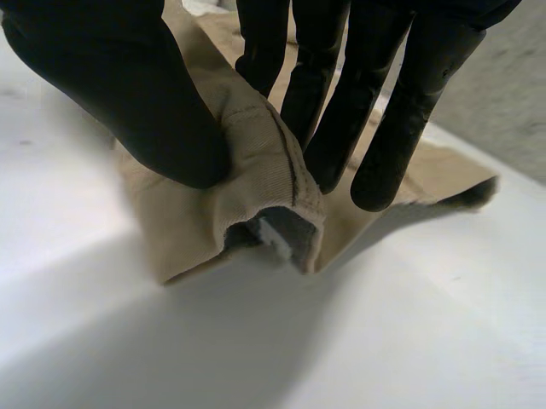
Which is at a greater distance from the camera, the spot at (485, 357) or the spot at (484, 46)?
A. the spot at (484, 46)
B. the spot at (485, 357)
A

Find the distance between the spot at (219, 378) and the camera.
A. 237 millimeters
B. 112 millimeters
C. 53 millimeters
D. 501 millimeters
B

Taking depth into account, what's the distance between the spot at (424, 233) and the spot at (485, 357)?
A. 96 millimeters
B. 44 millimeters
C. 206 millimeters
D. 444 millimeters
A

how far the spot at (219, 378) from the spot at (484, 46)
A. 1227 millimeters
B. 400 millimeters
C. 229 millimeters
D. 701 millimeters
D

How distant is the spot at (451, 115) from the spot at (502, 336)?
A. 568 millimeters
B. 1080 millimeters
C. 3904 millimeters
D. 2054 millimeters
A

Would you say the spot at (451, 115) lies more than 300 millimeters from where the camera is?
A. Yes
B. No
A

How far back from the lens is the spot at (502, 336)?
A. 325 millimeters
B. 177 millimeters
B

